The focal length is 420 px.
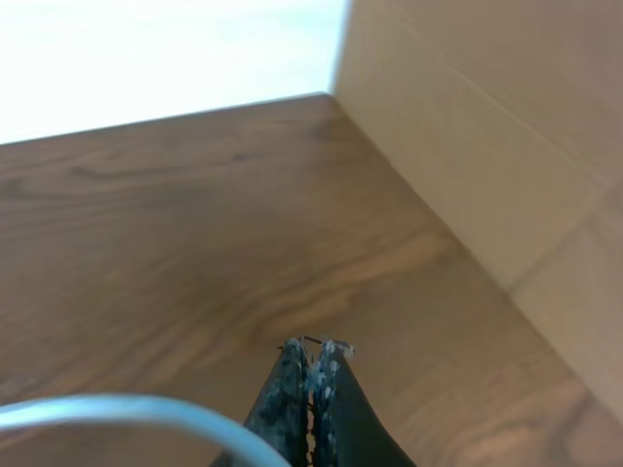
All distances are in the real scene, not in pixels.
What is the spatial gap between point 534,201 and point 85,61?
19.96 inches

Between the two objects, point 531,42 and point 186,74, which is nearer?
point 531,42

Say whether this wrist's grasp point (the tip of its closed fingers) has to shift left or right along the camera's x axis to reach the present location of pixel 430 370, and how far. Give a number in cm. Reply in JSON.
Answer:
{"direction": "right", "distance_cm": 11.7}

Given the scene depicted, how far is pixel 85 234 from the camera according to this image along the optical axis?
0.43m

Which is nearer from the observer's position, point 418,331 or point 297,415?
point 297,415

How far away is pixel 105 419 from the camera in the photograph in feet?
1.07

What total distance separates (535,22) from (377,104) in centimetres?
24.3

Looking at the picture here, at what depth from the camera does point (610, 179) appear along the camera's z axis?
354 millimetres

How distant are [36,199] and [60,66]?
0.15 m

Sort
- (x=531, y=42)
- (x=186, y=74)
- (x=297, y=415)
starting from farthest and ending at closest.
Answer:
(x=186, y=74)
(x=531, y=42)
(x=297, y=415)

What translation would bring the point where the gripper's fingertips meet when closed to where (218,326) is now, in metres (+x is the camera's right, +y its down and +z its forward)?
(-0.085, 0.053, 0.300)

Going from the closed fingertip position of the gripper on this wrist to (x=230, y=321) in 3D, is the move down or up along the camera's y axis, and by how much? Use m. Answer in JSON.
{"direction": "down", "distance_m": 0.049}

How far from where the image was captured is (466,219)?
1.660ft

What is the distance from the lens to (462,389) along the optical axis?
0.40 m

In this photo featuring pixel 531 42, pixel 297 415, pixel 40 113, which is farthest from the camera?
pixel 40 113

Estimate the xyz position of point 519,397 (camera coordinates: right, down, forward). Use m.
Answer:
(0.200, 0.158, 0.407)

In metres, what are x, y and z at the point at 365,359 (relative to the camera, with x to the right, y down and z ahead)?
(0.051, 0.120, 0.402)

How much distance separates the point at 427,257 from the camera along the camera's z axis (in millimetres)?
499

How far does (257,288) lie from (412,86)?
1.019 feet

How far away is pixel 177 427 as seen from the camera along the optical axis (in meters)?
0.33

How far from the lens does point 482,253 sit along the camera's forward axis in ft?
1.64

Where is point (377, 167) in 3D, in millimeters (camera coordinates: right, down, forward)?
(91, -91, 588)

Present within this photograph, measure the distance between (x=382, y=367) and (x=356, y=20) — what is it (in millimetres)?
454

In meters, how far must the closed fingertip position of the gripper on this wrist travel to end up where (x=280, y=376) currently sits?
0.01

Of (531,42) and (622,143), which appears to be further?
(531,42)

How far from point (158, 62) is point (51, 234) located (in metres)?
0.24

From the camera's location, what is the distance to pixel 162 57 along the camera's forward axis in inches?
20.03
